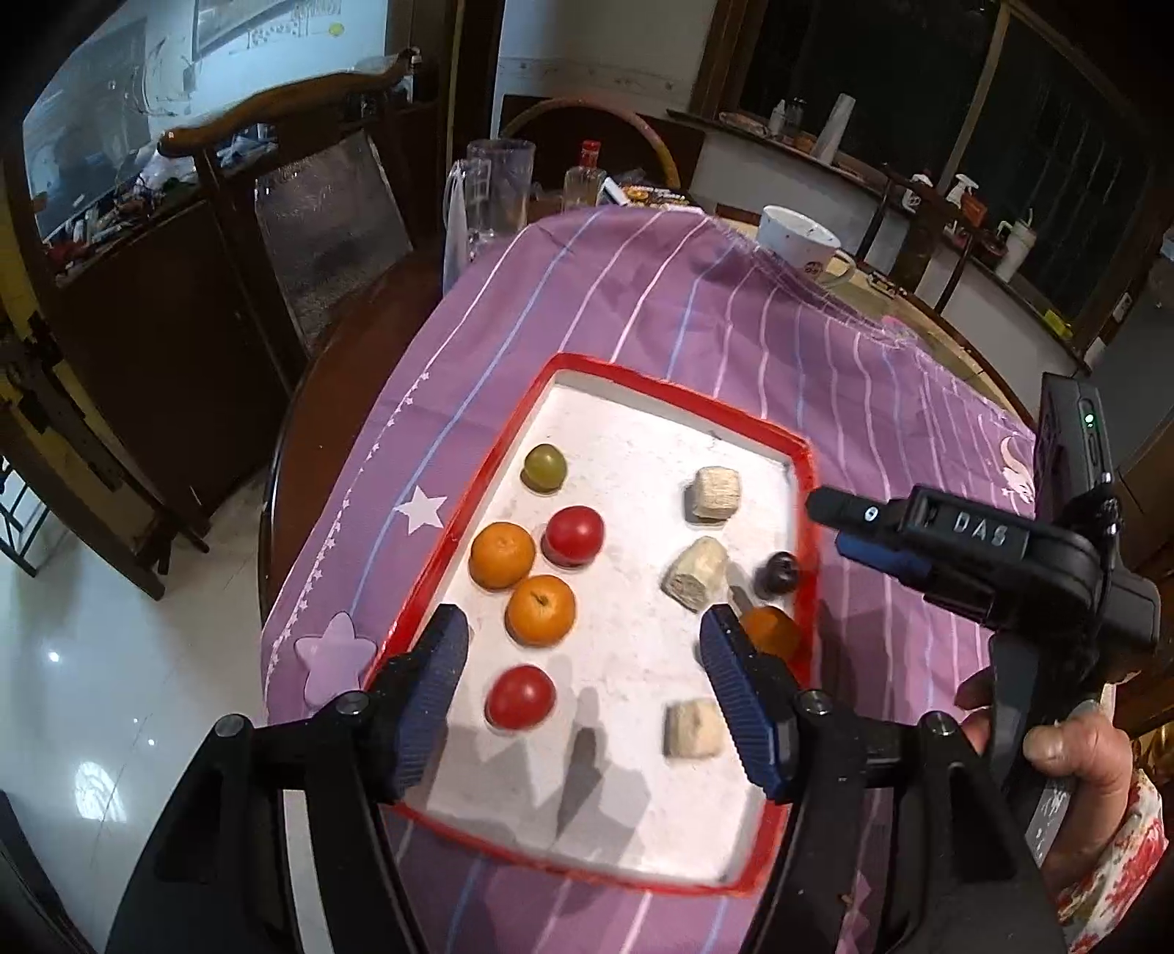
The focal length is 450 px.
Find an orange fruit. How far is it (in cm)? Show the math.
Location: (501, 555)
Edge pixels: (485, 589), (517, 525)
Apparent span = sqrt((517 - 485)**2 + (589 - 525)**2) = 72 px
True span ~ 3.8 cm
Distance = focal length * true span / apparent span = 450 * 3.8 / 72 = 23.8 cm
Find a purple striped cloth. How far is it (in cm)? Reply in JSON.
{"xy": [661, 309], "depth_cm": 37.7}
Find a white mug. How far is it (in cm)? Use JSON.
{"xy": [797, 239], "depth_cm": 40.4}
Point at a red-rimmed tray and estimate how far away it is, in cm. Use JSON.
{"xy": [802, 470], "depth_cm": 30.1}
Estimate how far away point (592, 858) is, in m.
0.166
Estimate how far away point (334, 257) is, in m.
0.511
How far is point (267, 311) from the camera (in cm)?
45.8
